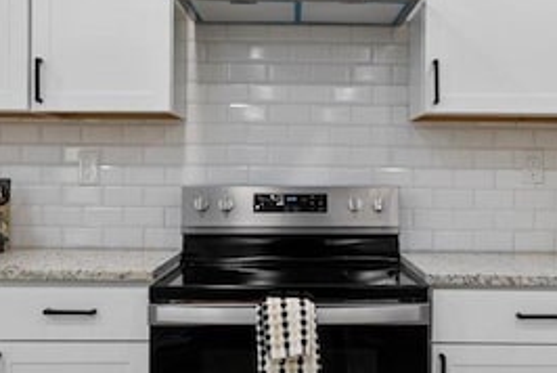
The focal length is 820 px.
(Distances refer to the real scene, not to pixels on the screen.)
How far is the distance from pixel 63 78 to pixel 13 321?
79 centimetres

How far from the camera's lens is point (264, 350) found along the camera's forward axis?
215 centimetres

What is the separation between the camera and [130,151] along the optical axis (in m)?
2.96

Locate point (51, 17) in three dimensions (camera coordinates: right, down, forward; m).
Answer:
(-0.72, -0.53, 2.62)

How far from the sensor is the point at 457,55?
102 inches

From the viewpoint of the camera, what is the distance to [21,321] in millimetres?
2314

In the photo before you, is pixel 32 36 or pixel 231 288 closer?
pixel 231 288

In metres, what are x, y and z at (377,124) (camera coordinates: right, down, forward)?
(0.36, -0.22, 2.93)

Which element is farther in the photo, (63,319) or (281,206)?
(281,206)

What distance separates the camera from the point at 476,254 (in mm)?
2837

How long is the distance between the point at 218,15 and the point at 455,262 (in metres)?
1.13

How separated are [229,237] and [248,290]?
618mm

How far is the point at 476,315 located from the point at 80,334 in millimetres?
1108

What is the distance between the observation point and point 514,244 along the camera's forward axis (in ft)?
9.59

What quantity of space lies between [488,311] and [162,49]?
1277 millimetres

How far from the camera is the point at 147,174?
2951 millimetres

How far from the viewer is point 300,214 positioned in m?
2.77

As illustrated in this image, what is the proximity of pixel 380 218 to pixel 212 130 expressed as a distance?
0.68 metres

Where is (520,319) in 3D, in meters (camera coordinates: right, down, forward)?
(0.68, 0.37, 2.29)

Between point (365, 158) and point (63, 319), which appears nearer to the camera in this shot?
point (63, 319)

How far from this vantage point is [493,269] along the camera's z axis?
2.40 m
